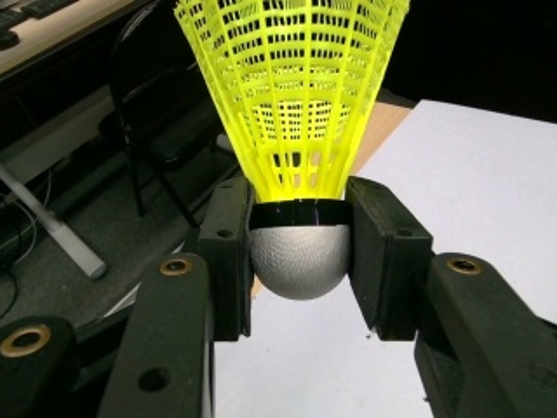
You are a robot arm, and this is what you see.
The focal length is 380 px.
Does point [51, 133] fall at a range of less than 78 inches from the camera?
yes
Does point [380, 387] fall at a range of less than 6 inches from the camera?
no
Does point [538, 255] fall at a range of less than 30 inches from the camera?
yes
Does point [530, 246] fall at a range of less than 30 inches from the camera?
yes
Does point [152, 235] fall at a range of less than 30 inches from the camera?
no
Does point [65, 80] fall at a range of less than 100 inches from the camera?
yes
